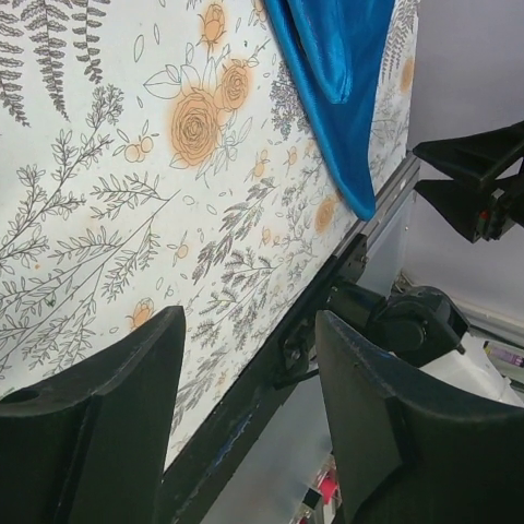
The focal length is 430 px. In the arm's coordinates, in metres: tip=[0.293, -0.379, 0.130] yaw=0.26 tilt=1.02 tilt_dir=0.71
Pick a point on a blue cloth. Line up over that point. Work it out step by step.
Blue cloth: pixel (330, 38)
Spot straight below the gripper: (62, 241)
Gap right in the picture ≈ 0.211 m
Gap up in the picture ≈ 0.084 m
Picture right, in the arm's axes = (cos(yaw), sin(yaw)) = (cos(0.26), sin(0.26)) = (0.966, 0.257)
Picture up, in the arm's axes = (-sin(yaw), cos(yaw)) = (-0.257, 0.966)
Move = gap right × picture right + gap up × picture up = 0.211 × (0.966, 0.257) + 0.084 × (-0.257, 0.966) = (0.182, 0.135) m
New position = tip + move = (0.293, -0.379) + (0.182, 0.135) = (0.475, -0.244) m
Distance to move = √(0.182² + 0.135²) = 0.227 m
Lined up already (within 0.02 m)? 0.227 ≥ 0.02, so no
